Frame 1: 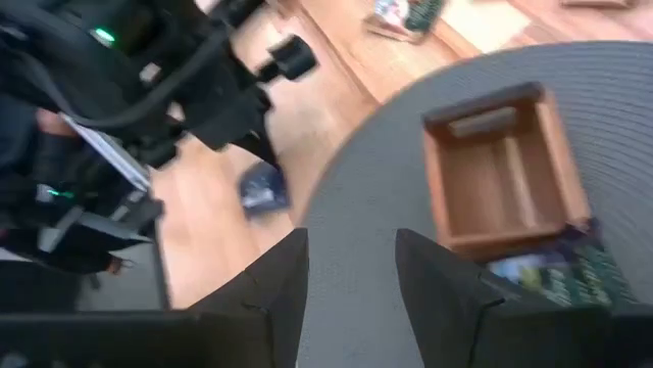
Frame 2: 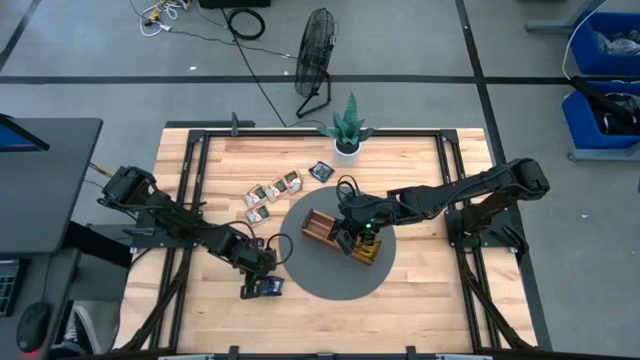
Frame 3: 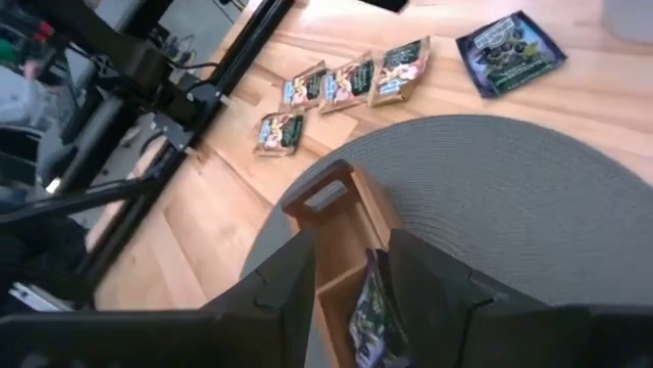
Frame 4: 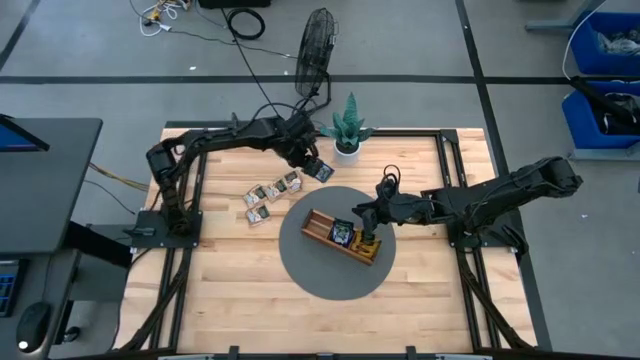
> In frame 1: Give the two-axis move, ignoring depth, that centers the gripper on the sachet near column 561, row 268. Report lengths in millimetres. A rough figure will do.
right: 111, then down: 42
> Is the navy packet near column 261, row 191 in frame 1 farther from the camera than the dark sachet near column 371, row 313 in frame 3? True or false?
true
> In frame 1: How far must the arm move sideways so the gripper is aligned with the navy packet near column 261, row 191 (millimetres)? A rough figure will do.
left: 77
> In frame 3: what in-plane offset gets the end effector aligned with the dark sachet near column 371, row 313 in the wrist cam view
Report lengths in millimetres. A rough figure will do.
right: 19, then down: 90
